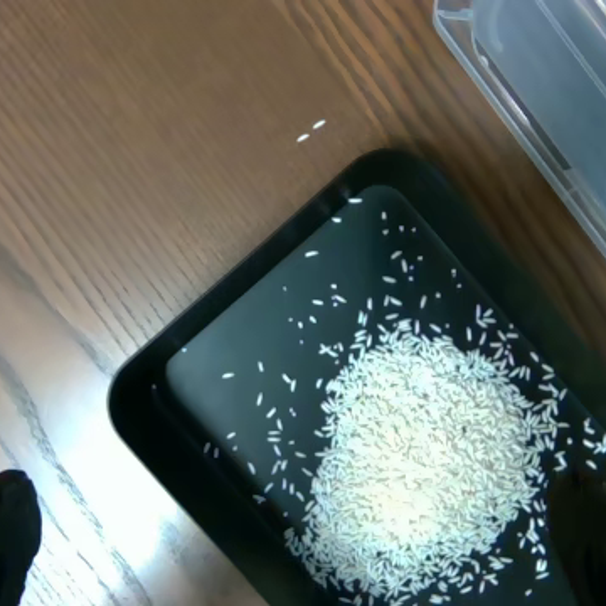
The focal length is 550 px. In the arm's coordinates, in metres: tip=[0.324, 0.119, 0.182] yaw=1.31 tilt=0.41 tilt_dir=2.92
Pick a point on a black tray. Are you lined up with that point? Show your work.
Black tray: pixel (177, 406)
Spot straight below the gripper: (291, 352)
Gap right in the picture: about -0.060 m
Gap up in the picture: about -0.030 m
Picture right, in the arm's axes = (cos(yaw), sin(yaw)) = (cos(1.31), sin(1.31)) = (0.258, 0.966)
Picture up, in the arm's axes = (-sin(yaw), cos(yaw)) = (-0.966, 0.258)
Move = gap right * picture right + gap up * picture up = -0.060 * (0.258, 0.966) + (-0.030) * (-0.966, 0.258) = (0.013, -0.066) m
New position = tip + move = (0.324, 0.119) + (0.013, -0.066) = (0.337, 0.053) m
Distance to move = sqrt(0.013^2 + (-0.066)^2) = 0.067 m
Lined up (within 0.02 m)? 0.067 >= 0.02, so no
